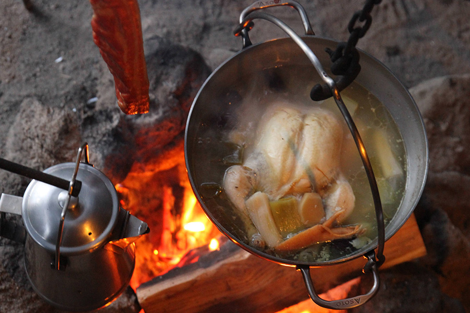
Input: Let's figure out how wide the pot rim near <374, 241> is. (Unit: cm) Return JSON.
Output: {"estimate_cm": 28.9}
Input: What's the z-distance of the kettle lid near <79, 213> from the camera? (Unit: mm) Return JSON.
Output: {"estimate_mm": 531}
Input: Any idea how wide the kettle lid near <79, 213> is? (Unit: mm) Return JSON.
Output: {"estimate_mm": 109}
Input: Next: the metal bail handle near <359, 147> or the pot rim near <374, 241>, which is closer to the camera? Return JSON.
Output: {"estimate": "metal bail handle"}
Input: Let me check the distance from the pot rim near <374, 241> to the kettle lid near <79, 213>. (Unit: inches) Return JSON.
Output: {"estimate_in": 14.0}
